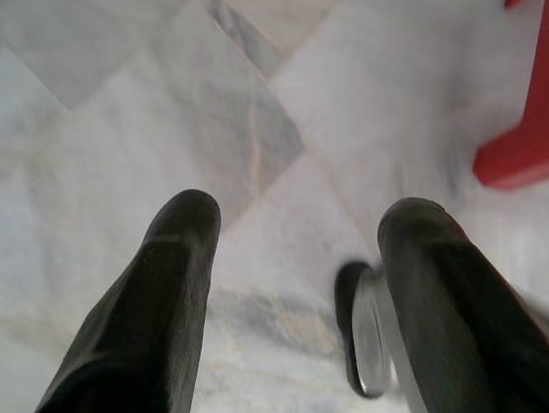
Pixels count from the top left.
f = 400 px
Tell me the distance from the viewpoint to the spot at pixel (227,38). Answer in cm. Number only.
66.4

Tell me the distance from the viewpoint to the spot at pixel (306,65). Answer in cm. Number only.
65.1

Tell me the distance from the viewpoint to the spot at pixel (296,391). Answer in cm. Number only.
59.6

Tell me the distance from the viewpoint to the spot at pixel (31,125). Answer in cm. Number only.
68.9

